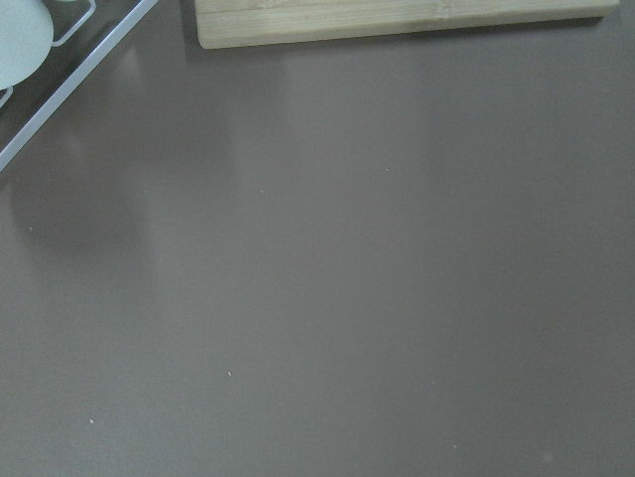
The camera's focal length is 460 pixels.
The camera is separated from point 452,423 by 0.368 metres.
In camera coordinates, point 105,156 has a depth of 0.353 metres.
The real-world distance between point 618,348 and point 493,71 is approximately 0.248 metres.
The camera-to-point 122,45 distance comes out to 0.353 metres.
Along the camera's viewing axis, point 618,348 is 0.377 metres out.
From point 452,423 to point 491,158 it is 0.214 metres.
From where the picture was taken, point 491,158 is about 0.371 metres away.
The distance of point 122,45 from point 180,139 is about 0.084 metres.
